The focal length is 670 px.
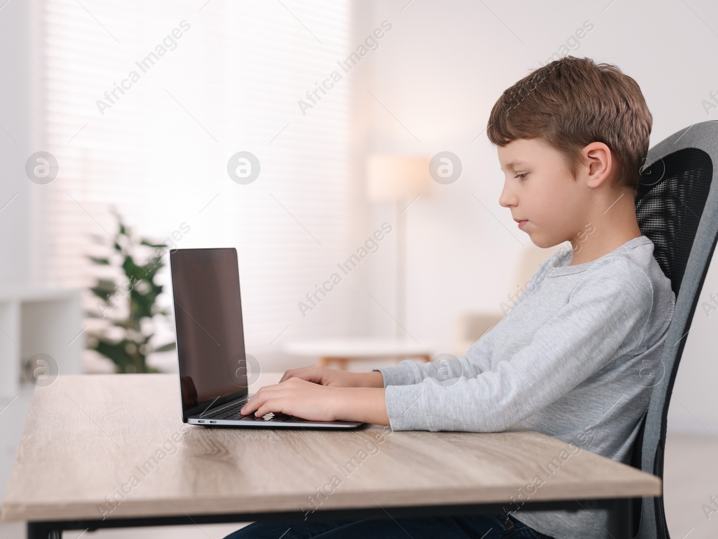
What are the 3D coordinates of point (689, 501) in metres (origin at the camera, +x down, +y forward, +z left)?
(0.96, 2.79, -1.36)

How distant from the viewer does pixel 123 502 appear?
595mm

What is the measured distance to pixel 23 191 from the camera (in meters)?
3.22

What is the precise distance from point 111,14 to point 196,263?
3234 mm

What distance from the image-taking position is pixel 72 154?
11.4ft

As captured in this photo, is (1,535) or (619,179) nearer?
(619,179)

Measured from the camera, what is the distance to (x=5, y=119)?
10.3ft

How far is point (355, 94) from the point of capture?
16.8 ft

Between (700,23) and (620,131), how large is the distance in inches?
142

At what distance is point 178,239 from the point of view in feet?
12.9

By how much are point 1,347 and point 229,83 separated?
2.30 m

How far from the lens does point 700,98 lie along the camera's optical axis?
4.02 metres

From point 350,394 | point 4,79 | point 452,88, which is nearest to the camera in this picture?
point 350,394

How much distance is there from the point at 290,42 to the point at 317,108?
48cm

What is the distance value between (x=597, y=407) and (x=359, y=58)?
4.58 m

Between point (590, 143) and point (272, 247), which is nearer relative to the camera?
point (590, 143)

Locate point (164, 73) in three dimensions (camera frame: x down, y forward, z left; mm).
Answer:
(-1153, 3930, 1148)

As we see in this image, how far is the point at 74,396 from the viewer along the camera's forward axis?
1120 millimetres

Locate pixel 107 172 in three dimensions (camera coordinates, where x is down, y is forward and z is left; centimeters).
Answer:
(-53, 364, 138)

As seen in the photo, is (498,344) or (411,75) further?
(411,75)

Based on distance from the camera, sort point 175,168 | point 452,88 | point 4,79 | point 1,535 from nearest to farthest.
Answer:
point 1,535 < point 4,79 < point 175,168 < point 452,88

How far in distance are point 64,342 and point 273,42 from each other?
259 centimetres

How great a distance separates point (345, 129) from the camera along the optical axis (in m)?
5.07
